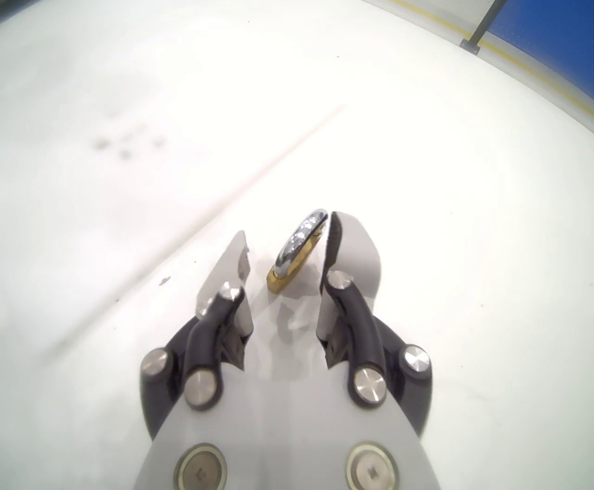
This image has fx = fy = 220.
1. Say whether the spot at <196, 162> is located less than 10 cm from the camera that shot this. (yes/no)
No
2. So how far away from us is the spot at <502, 418> in this picture?
13.0 cm
3. From the spot at <375, 106>, how far is the spot at <349, 79>?
4.3 cm
4. Which one is farther, camera-wise: the spot at <280, 248> or the spot at <349, 79>?
The spot at <349, 79>
5. Find the depth of the spot at <380, 40>.
25.7 cm
